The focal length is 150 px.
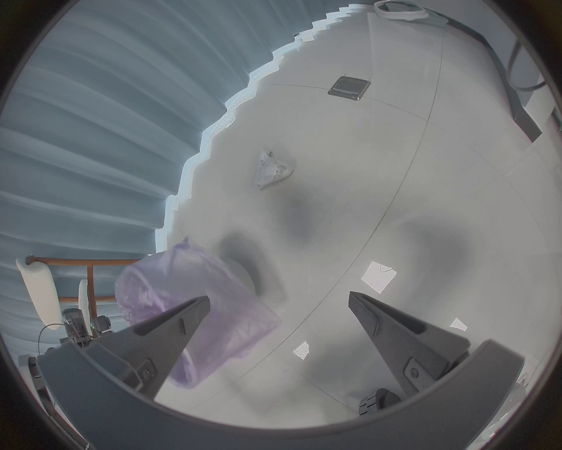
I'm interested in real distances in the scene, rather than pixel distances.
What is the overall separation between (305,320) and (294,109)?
26.07 inches

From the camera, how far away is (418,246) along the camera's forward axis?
0.854 feet

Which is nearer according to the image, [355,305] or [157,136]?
[355,305]

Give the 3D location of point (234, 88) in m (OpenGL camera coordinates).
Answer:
(-0.220, 0.651, -0.554)

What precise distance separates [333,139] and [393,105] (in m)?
0.230

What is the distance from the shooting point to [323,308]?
0.333 meters

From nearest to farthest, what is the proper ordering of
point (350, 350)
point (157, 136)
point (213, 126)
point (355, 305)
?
1. point (355, 305)
2. point (350, 350)
3. point (157, 136)
4. point (213, 126)

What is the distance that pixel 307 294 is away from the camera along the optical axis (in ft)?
1.167

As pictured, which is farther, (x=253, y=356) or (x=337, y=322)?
(x=253, y=356)

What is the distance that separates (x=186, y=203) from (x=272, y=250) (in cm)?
51.3

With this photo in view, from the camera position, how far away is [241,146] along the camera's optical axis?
1.762ft

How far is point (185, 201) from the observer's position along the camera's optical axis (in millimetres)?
658

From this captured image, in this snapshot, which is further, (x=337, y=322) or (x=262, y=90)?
(x=262, y=90)

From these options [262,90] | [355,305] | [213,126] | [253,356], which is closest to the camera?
[355,305]

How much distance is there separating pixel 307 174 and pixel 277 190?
0.317 ft

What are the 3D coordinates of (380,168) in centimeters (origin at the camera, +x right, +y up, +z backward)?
(24.7, 13.9, -31.9)

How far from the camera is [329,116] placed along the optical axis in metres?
0.396

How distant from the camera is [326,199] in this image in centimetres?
37.0

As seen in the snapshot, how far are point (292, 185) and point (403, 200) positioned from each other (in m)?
0.287

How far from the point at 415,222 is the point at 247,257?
1.493 ft

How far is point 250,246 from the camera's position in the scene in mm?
450

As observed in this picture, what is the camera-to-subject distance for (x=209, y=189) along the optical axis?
582mm

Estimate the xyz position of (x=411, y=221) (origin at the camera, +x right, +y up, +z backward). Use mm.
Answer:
(296, 9, -274)
